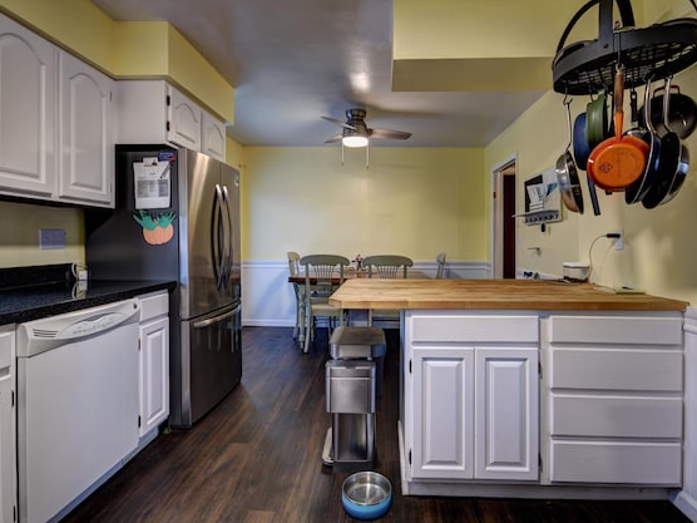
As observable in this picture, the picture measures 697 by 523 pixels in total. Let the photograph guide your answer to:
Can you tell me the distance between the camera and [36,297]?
5.44 feet

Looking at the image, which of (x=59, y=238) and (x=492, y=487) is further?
(x=59, y=238)

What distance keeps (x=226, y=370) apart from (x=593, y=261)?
2542 mm

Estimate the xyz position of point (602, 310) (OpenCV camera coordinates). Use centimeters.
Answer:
(107, 21, 160)

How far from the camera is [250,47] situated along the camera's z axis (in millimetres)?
2465

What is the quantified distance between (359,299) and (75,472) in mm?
1368

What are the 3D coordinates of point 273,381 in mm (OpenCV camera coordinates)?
(-613, 992, 3165)

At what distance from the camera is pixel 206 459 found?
2040 mm

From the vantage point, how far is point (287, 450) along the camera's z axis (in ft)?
7.00

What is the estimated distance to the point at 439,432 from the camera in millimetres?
1660

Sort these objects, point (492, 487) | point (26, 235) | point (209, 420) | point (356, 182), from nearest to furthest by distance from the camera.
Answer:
point (492, 487) < point (26, 235) < point (209, 420) < point (356, 182)

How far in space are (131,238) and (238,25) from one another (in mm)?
1414

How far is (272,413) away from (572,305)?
1949 mm

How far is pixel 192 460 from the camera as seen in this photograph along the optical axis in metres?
2.03

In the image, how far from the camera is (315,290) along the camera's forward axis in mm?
4144

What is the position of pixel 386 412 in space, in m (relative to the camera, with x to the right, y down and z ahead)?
(0.26, 1.03, 2.62)

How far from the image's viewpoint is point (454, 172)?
4978 mm

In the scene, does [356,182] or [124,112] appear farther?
[356,182]

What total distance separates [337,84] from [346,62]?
385mm

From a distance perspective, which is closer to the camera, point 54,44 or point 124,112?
point 54,44

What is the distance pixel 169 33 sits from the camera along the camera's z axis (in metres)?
2.26

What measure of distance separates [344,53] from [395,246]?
2.84m

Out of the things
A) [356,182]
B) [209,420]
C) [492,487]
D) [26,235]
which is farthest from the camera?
[356,182]
